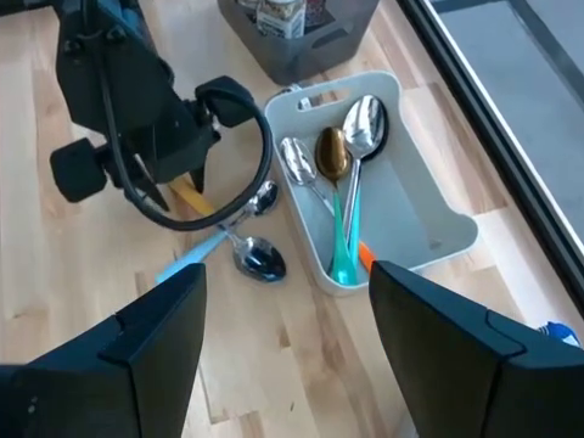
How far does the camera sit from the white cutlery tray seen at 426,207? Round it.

Approximately 0.40m.

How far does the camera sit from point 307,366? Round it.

Approximately 0.37m.

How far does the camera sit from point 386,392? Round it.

Approximately 0.36m.

